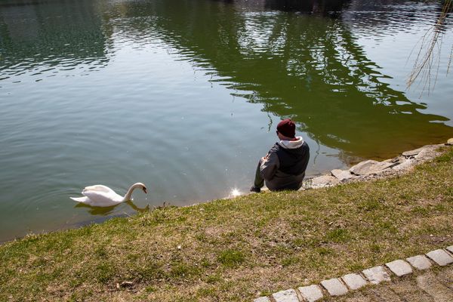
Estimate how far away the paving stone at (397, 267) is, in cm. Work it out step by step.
Opposite edges: (385, 263), (412, 271)
True size ≈ 34.3 cm
Size in the image = √((412 - 385)² + (271 - 263)²) = 28 px
Focal length ≈ 380 px
Distance from the camera = focal length · true size / size in the image = 380 · 34.3 / 28 = 465.5 cm
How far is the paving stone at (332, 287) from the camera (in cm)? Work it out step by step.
Opposite edges: (320, 282), (348, 291)
True size ≈ 33.9 cm
Size in the image = √((348 - 320)² + (291 - 282)²) = 29 px
Distance from the camera = focal length · true size / size in the image = 380 · 33.9 / 29 = 444.2 cm
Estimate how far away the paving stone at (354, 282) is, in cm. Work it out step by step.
Opposite edges: (346, 285), (362, 277)
True size ≈ 21.9 cm
Size in the image = √((362 - 346)² + (285 - 277)²) = 18 px
Distance from the camera = focal length · true size / size in the image = 380 · 21.9 / 18 = 462.3 cm
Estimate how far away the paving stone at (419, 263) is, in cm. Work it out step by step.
Opposite edges: (408, 261), (430, 262)
True size ≈ 28.2 cm
Size in the image = √((430 - 408)² + (262 - 261)²) = 22 px
Distance from the camera = focal length · true size / size in the image = 380 · 28.2 / 22 = 487.1 cm
